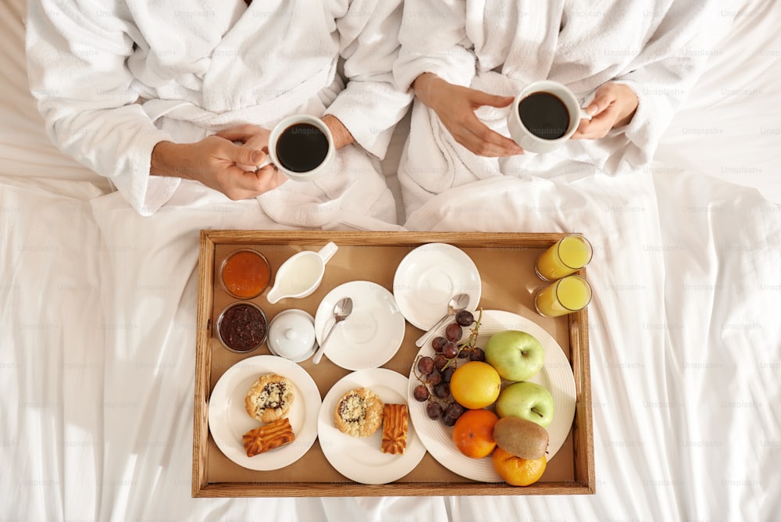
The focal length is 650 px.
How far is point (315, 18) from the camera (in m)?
1.148
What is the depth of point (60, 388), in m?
1.164
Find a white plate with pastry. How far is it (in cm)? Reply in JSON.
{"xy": [370, 446], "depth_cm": 103.8}
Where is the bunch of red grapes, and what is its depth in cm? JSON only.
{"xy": [446, 368], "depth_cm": 104.6}
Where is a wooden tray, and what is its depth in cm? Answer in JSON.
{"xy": [379, 268], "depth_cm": 111.1}
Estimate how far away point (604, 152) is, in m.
1.191
